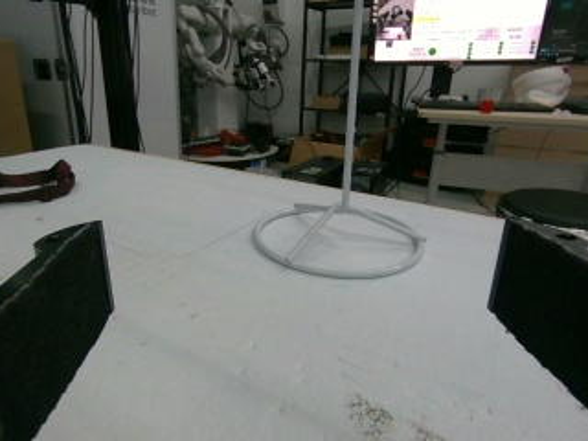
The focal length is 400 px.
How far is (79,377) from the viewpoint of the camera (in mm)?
175

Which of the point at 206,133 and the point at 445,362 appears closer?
the point at 445,362

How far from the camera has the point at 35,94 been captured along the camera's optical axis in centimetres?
210.5

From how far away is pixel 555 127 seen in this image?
1259 millimetres

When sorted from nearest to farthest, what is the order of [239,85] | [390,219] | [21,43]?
1. [390,219]
2. [21,43]
3. [239,85]

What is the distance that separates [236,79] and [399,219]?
2.993m

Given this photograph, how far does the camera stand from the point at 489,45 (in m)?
1.554

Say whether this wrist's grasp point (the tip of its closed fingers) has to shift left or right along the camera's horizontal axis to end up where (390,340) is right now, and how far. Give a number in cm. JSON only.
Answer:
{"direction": "right", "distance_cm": 5.2}

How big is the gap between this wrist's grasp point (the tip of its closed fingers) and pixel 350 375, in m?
0.105

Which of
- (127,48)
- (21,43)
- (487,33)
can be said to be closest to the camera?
(127,48)

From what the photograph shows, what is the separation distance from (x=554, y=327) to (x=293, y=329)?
15.3 centimetres

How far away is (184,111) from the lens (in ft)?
10.245

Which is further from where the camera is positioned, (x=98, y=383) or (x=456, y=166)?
(x=456, y=166)

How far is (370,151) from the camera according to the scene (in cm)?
269.2

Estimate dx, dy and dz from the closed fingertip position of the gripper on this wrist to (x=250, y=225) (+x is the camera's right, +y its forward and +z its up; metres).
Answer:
(-0.038, 0.247, 0.002)

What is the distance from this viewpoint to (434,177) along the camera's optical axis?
183.8 cm

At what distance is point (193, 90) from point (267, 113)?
2.712ft

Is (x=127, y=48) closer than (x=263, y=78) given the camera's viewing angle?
Yes

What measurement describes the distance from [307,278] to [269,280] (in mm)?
27

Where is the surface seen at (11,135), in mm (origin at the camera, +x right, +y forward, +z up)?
(-1323, 1749, 402)

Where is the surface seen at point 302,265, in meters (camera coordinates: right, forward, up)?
(0.005, 0.285, -0.032)

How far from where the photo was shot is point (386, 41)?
1.646 m

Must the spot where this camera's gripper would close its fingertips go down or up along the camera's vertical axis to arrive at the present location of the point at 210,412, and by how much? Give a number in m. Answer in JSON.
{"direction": "down", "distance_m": 0.074}

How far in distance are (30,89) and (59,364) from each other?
2.613 meters

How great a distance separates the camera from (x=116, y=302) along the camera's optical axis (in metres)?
0.231

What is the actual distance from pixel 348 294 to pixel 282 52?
11.839 feet

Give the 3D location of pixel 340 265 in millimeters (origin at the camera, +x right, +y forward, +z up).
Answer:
(33, 296, -33)
